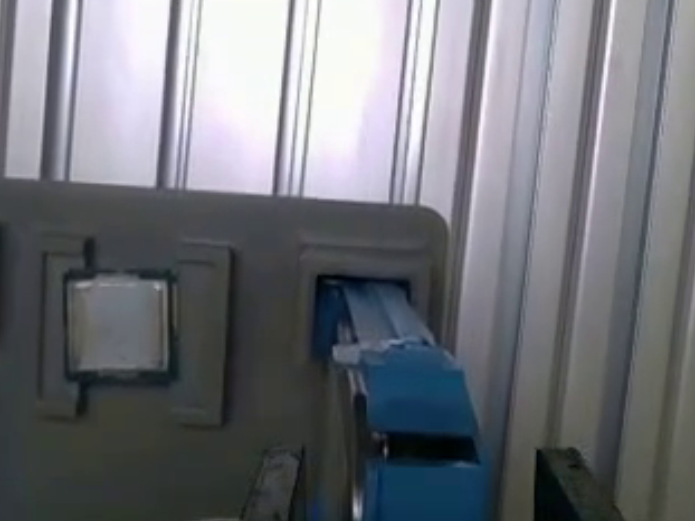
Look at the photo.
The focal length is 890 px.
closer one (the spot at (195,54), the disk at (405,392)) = disk at (405,392)
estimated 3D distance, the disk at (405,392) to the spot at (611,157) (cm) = 17.9
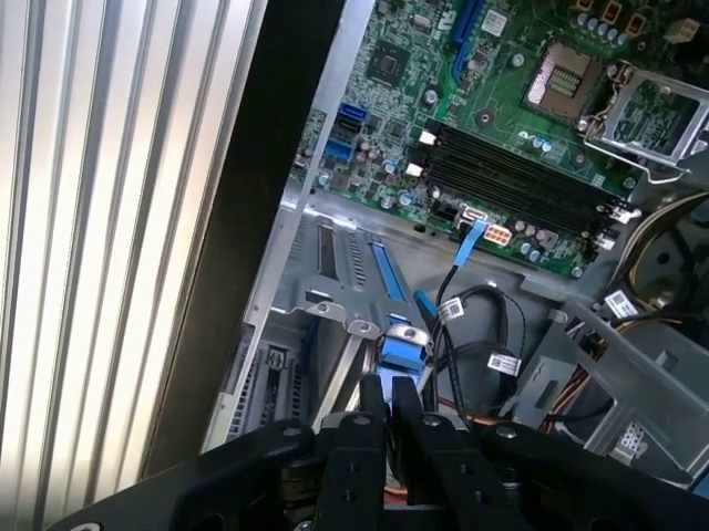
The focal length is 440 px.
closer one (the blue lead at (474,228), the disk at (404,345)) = disk
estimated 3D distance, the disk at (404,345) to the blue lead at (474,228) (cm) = 13.9
